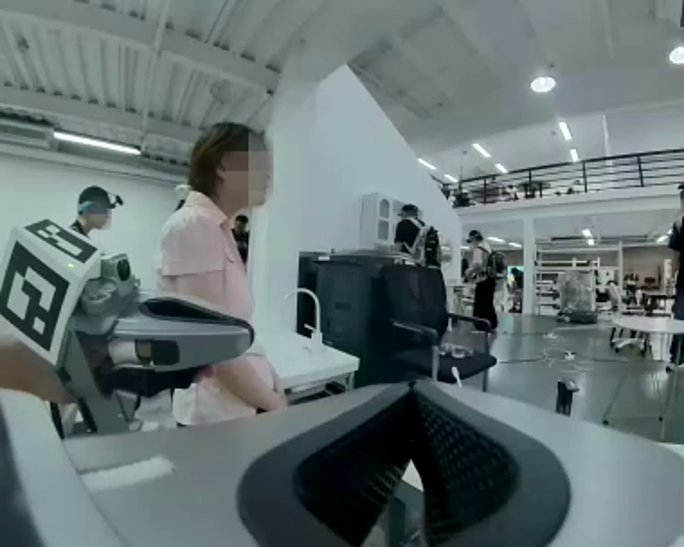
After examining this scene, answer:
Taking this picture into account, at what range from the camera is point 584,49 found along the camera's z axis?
301.6 cm

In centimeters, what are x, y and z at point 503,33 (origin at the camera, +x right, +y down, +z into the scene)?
(291.2, -480.4, 356.4)

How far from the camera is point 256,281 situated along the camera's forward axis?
1961 millimetres

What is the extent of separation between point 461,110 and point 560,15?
3.54 meters

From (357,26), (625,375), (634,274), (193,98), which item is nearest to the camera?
(357,26)

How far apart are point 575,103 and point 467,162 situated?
3.55 metres

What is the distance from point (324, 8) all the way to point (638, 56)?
663.5cm

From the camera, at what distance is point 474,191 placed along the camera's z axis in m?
6.44

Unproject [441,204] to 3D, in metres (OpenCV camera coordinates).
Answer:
(1.738, -1.235, 4.491)

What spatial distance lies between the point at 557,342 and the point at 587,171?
4370mm

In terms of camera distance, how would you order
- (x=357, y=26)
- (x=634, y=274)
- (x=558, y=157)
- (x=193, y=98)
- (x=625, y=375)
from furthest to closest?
(x=558, y=157) → (x=634, y=274) → (x=193, y=98) → (x=625, y=375) → (x=357, y=26)

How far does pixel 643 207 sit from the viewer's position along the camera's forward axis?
10.450 ft

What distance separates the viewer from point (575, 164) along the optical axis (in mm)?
4395

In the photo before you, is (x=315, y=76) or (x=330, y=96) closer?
(x=315, y=76)

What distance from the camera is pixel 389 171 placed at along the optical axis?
12.054 ft

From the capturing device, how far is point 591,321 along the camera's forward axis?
3.76 m

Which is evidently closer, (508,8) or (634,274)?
(508,8)

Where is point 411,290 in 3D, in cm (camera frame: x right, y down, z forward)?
(45.1, 11.8, 176.5)

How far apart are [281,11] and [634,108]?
7.06 metres

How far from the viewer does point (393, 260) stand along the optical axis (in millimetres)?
1830

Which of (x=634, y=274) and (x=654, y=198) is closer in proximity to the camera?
(x=654, y=198)

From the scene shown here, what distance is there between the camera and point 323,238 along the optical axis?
3.06m

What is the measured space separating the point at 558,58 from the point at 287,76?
595.0cm
